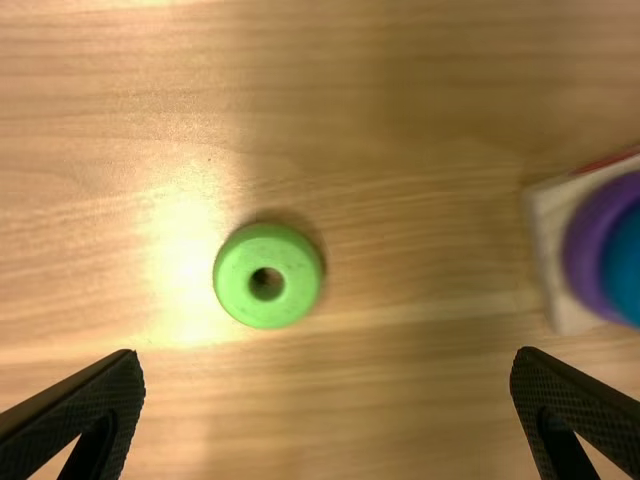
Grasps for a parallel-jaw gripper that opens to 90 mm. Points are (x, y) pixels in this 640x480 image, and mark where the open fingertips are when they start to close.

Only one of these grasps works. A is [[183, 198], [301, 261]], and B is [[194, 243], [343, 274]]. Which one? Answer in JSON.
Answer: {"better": "B", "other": "finger_hits_object"}

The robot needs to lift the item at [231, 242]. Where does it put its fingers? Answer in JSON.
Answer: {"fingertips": [[194, 260], [339, 280]]}

